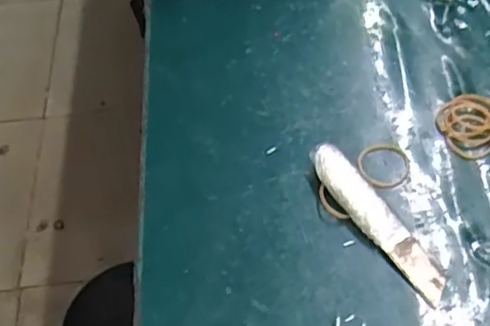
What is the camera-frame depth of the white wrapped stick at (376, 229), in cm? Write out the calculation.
Edge pixels: (315, 148), (441, 298)
Actual size across the line of sight ≈ 10.4 cm
Apparent size = √((441 - 315)² + (298 - 148)²) = 196 px
Focal length ≈ 620 px
Distance = focal length × actual size / apparent size = 620 × 10.4 / 196 = 32.9 cm
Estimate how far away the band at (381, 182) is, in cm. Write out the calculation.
Edge pixels: (356, 166), (410, 166)
Actual size across the line of sight ≈ 3.0 cm
Apparent size = 410 - 356 = 54 px
Distance = focal length × actual size / apparent size = 620 × 3.0 / 54 = 34.4 cm
